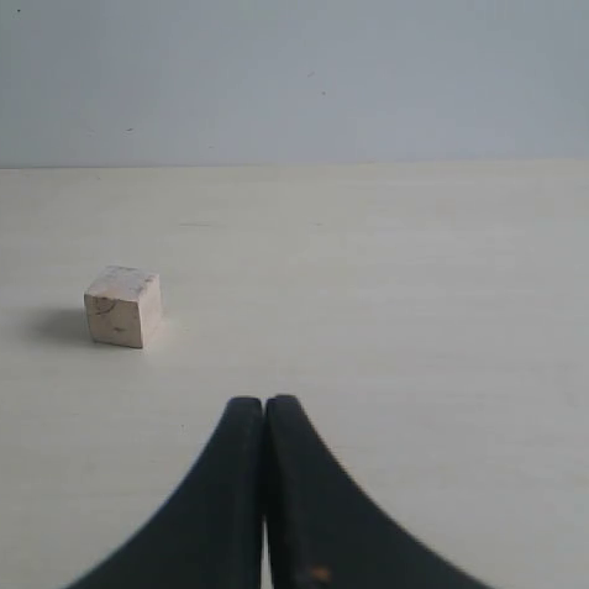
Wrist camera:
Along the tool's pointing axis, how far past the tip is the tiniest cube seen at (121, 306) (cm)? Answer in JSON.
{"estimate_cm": 26.8}
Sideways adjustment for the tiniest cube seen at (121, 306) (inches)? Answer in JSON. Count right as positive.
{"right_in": -3.4}
